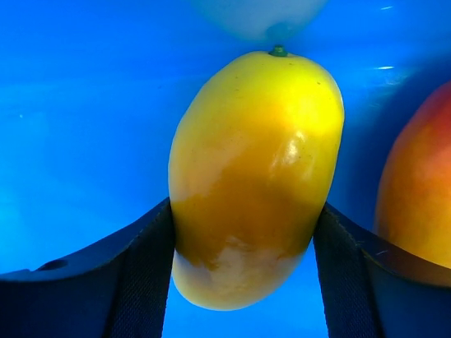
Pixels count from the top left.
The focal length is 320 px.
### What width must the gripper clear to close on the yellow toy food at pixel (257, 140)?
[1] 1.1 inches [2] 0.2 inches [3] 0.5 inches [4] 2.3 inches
[4]

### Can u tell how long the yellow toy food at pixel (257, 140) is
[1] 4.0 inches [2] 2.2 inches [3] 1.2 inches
[1]

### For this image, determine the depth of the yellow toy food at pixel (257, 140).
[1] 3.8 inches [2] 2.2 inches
[1]

